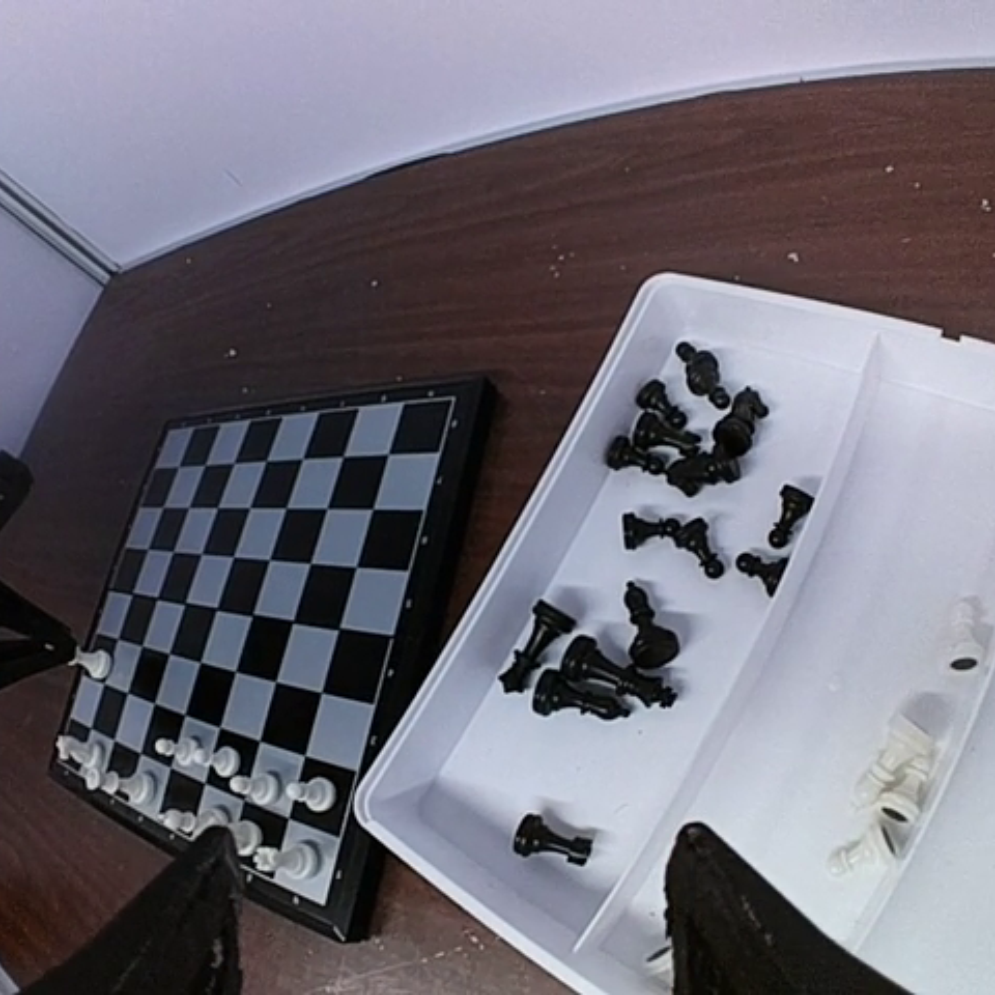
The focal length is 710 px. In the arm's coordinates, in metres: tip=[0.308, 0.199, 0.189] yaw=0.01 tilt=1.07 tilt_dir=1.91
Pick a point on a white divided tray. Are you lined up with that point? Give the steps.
White divided tray: pixel (942, 455)
Going straight down, the gripper lands at: (700, 862)
Gap right in the image ≈ 0.127 m
Gap up in the image ≈ 0.132 m
Image right, in the arm's axes = (cos(yaw), sin(yaw)) = (cos(0.01), sin(0.01)) = (1.000, 0.010)
Image up, in the arm's axes = (-sin(yaw), cos(yaw)) = (-0.010, 1.000)
Move = gap right × image right + gap up × image up = 0.127 × (1.000, 0.010) + 0.132 × (-0.010, 1.000) = (0.126, 0.133) m
New position = tip + move = (0.308, 0.199) + (0.126, 0.133) = (0.434, 0.332) m
Length of the move = √(0.126² + 0.133²) = 0.183 m
Lined up (within 0.02 m)? 0.183 ≥ 0.02, so no
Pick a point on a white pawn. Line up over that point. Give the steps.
White pawn: pixel (316, 792)
Going straight down, the gripper lands at: (700, 862)
Gap right in the image ≈ -0.161 m
Gap up in the image ≈ 0.040 m
Image right, in the arm's axes = (cos(yaw), sin(yaw)) = (cos(0.01), sin(0.01)) = (1.000, 0.010)
Image up, in the arm's axes = (-sin(yaw), cos(yaw)) = (-0.010, 1.000)
Move = gap right × image right + gap up × image up = -0.161 × (1.000, 0.010) + 0.040 × (-0.010, 1.000) = (-0.161, 0.038) m
New position = tip + move = (0.308, 0.199) + (-0.161, 0.038) = (0.147, 0.237) m
Length of the move = √((-0.161)² + 0.038²) = 0.165 m
Lined up to begin with (within 0.02 m)? 0.165 ≥ 0.02, so no
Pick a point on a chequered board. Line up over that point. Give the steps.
Chequered board: pixel (270, 616)
Going straight down, the gripper lands at: (700, 862)
Gap right in the image ≈ -0.202 m
Gap up in the image ≈ 0.136 m
Image right, in the arm's axes = (cos(yaw), sin(yaw)) = (cos(0.01), sin(0.01)) = (1.000, 0.010)
Image up, in the arm's axes = (-sin(yaw), cos(yaw)) = (-0.010, 1.000)
Move = gap right × image right + gap up × image up = -0.202 × (1.000, 0.010) + 0.136 × (-0.010, 1.000) = (-0.203, 0.134) m
New position = tip + move = (0.308, 0.199) + (-0.203, 0.134) = (0.105, 0.333) m
Length of the move = √((-0.203)² + 0.134²) = 0.243 m
Lined up to begin with (within 0.02 m)? 0.243 ≥ 0.02, so no
